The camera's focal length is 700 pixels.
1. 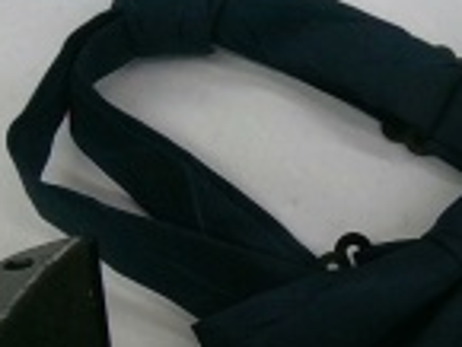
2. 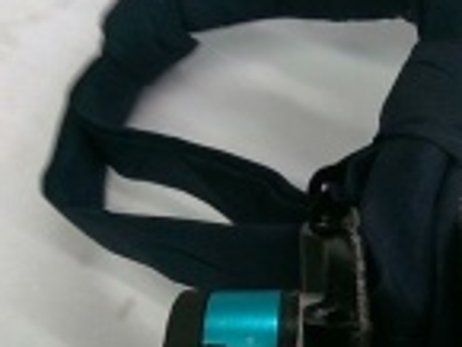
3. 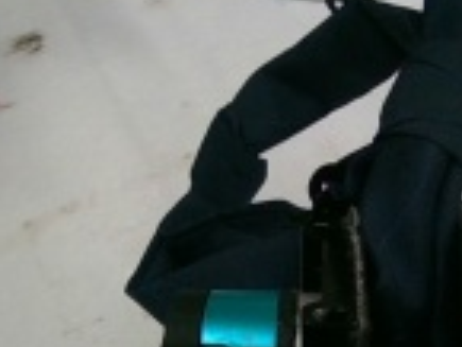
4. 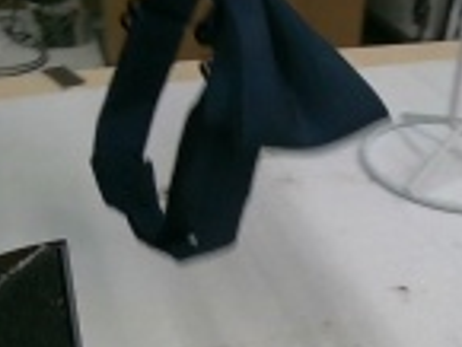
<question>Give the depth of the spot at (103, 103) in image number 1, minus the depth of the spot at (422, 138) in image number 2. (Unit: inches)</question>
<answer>2.5</answer>
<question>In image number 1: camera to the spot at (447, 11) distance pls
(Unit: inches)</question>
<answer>5.9</answer>
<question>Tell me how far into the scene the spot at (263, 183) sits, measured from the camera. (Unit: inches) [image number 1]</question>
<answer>5.6</answer>
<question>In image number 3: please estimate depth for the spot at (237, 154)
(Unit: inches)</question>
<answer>5.5</answer>
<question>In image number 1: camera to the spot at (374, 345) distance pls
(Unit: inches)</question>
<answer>4.4</answer>
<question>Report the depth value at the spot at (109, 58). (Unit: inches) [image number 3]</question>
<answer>14.9</answer>
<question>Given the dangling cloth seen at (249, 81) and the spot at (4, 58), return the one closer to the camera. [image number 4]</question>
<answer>dangling cloth seen at (249, 81)</answer>
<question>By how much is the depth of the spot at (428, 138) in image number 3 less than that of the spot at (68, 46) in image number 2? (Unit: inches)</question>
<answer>3.8</answer>
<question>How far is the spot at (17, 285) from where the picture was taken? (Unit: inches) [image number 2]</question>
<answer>6.1</answer>
